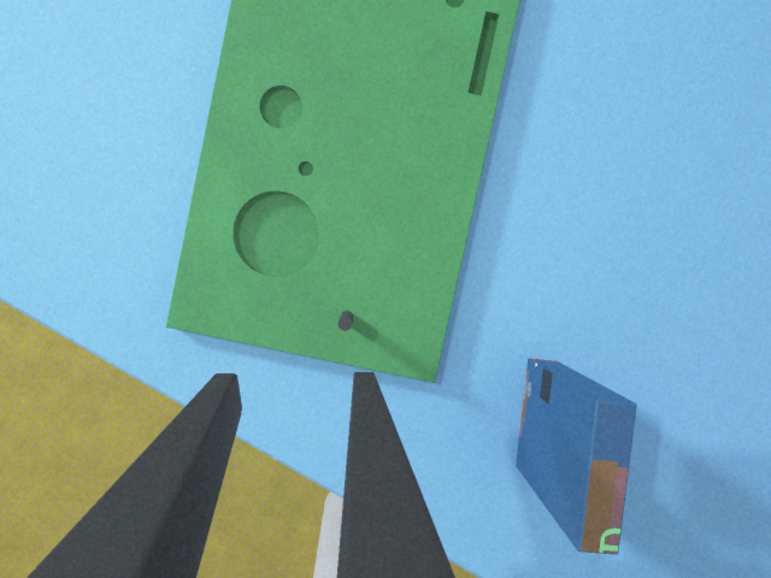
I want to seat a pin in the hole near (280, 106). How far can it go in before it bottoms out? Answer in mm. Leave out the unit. 6
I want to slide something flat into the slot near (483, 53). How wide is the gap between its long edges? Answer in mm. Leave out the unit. 7
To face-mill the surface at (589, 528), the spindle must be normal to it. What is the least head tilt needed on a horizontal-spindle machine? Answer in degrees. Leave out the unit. 88
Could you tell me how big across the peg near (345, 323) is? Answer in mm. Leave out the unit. 7
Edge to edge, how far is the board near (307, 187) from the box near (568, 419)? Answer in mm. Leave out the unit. 49
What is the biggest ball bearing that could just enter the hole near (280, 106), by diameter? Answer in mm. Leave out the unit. 22
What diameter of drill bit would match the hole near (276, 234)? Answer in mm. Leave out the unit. 44
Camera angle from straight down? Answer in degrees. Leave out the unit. 4
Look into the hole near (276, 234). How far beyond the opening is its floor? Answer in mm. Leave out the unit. 6
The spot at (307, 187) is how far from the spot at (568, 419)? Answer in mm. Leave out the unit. 168
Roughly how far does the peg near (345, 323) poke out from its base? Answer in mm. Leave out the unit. 31
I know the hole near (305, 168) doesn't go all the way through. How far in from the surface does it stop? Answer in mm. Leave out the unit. 4
